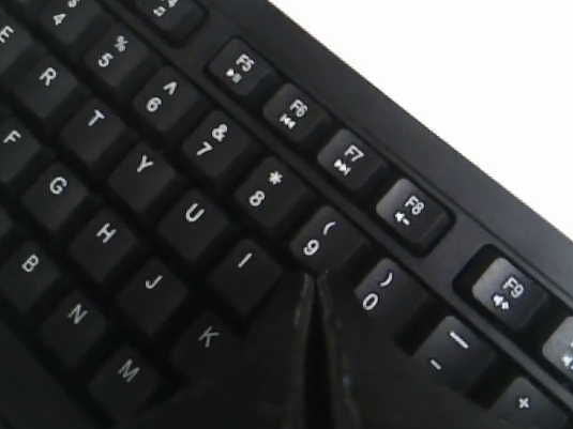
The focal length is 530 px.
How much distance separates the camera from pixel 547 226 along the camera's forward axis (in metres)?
0.12

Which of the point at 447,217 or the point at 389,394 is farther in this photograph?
the point at 447,217

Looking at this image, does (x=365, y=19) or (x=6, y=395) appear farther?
(x=365, y=19)

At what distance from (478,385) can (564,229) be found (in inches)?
2.12

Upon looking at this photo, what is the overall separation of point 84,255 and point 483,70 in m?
0.12

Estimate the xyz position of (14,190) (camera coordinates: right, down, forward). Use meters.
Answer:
(-0.071, -0.006, 0.143)

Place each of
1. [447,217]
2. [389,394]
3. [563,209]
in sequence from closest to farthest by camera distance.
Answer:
[389,394] → [447,217] → [563,209]

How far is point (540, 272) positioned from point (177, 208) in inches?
3.48

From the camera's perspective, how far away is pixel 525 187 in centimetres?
14.6

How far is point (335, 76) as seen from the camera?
0.14m

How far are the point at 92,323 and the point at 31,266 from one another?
2.2 cm

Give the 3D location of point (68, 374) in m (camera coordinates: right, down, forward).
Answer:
(-0.053, 0.039, 0.133)

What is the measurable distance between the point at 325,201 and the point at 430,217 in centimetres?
2.5

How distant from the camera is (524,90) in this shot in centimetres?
15.3

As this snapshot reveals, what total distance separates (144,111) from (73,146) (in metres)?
0.02

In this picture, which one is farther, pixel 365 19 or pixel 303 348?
pixel 365 19

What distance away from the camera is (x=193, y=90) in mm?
138

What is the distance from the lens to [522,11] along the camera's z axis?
0.513 ft

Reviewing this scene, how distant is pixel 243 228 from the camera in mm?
132

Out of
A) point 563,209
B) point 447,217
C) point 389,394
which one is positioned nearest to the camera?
point 389,394

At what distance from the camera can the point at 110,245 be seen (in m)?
0.14

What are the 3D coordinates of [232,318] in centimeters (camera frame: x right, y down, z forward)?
(-1.3, 2.5, 12.9)

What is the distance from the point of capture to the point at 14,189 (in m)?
0.14
